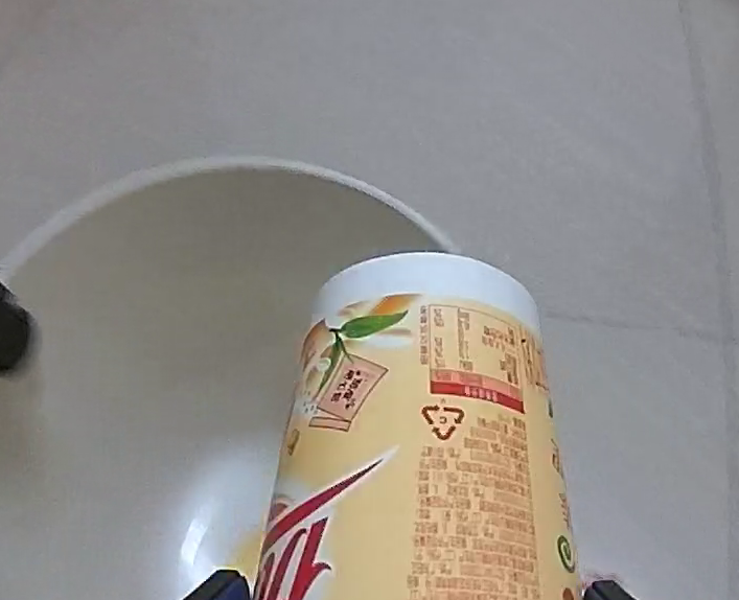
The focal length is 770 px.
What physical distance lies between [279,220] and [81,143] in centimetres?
47.3

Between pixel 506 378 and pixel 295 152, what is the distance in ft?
1.910

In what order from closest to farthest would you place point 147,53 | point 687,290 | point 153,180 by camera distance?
point 153,180 → point 687,290 → point 147,53

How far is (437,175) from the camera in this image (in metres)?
0.659

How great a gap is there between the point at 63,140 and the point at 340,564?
0.735 meters

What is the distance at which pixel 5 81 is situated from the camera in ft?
2.689

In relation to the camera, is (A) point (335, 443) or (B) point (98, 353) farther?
(B) point (98, 353)

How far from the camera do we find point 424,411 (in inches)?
4.86

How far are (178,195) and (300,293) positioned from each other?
7.7 centimetres

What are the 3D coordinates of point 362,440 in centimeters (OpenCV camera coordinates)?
(-0.1, 2.2, 12.1)

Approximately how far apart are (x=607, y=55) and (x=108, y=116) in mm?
505

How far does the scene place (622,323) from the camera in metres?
0.570

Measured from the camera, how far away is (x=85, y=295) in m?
0.362

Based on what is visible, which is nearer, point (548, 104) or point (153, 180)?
point (153, 180)

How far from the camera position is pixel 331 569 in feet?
0.347

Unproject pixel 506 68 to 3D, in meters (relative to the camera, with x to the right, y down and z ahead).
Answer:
(0.130, -0.228, 0.727)

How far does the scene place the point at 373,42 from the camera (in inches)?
30.08

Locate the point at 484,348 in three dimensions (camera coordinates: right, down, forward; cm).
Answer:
(2.0, 0.8, 13.6)

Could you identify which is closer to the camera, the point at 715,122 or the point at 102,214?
the point at 102,214

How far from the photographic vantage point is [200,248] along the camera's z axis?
369 mm

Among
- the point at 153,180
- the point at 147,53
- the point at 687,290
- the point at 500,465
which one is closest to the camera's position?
the point at 500,465

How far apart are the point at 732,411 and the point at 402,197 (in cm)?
31.6

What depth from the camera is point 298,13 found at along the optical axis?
31.75 inches
